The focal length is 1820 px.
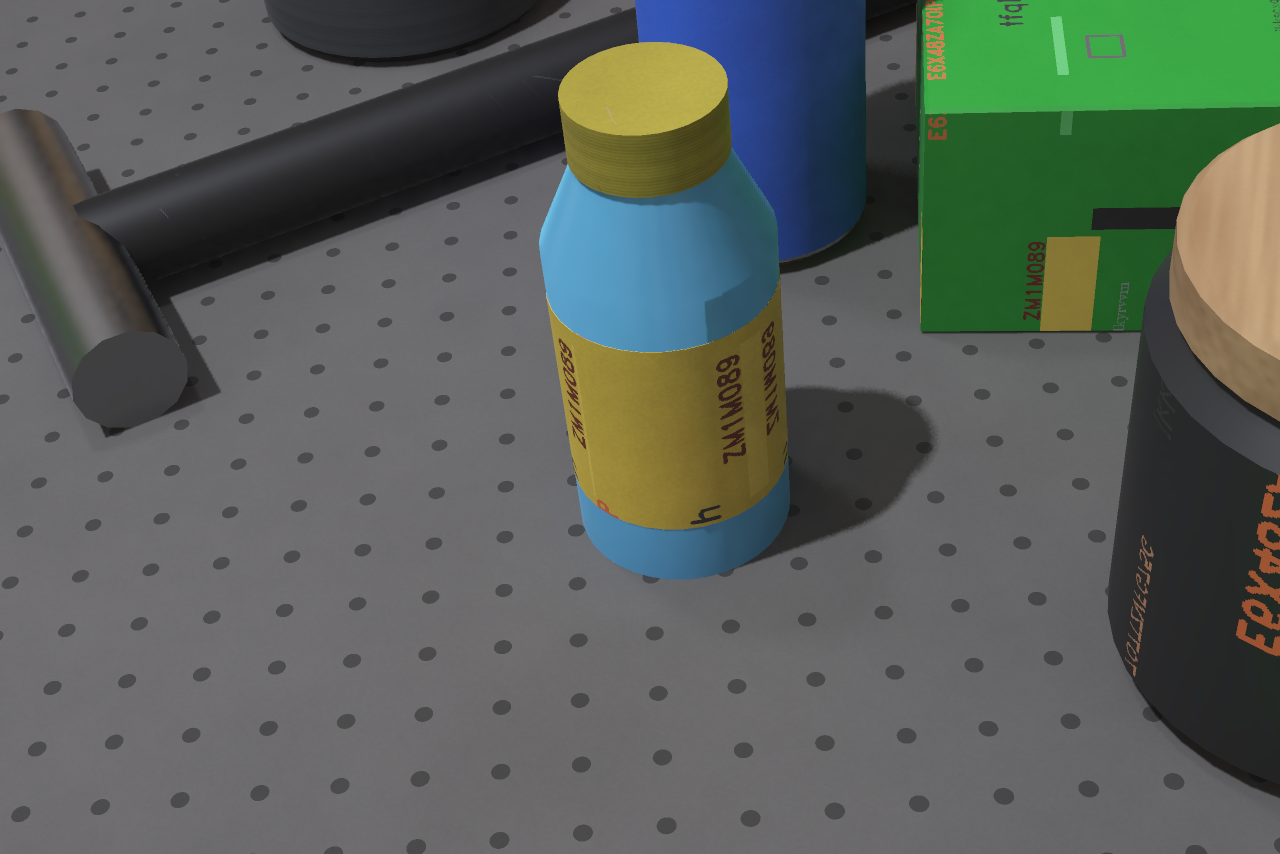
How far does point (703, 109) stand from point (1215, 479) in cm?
10.5

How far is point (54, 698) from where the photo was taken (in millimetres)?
365

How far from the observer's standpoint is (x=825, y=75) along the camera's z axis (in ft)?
1.348

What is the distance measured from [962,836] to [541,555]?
0.355 feet

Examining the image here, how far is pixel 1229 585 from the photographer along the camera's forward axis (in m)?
0.296

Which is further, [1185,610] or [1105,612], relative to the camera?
[1105,612]

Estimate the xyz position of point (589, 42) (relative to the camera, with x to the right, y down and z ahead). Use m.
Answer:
(-0.013, -0.102, 0.484)

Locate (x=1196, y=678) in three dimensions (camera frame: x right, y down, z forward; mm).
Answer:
(97, 44, 316)

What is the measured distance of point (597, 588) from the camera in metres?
0.374

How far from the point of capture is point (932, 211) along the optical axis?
39.9 centimetres

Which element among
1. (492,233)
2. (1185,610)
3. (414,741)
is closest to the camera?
(1185,610)

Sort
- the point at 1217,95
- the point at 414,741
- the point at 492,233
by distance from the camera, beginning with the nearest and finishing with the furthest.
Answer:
the point at 414,741, the point at 1217,95, the point at 492,233

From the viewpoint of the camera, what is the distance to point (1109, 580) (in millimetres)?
352

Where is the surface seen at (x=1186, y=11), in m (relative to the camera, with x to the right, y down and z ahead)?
(0.121, -0.092, 0.401)

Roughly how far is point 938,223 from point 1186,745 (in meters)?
0.128

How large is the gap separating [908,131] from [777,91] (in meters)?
0.086

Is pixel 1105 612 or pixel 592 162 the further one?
pixel 1105 612

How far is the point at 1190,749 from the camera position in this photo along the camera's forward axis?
1.089 ft

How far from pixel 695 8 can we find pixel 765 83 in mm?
24

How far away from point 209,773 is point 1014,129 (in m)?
0.210

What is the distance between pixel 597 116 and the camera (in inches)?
12.36

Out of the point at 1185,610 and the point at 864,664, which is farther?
the point at 864,664

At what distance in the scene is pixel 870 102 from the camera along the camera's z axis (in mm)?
495
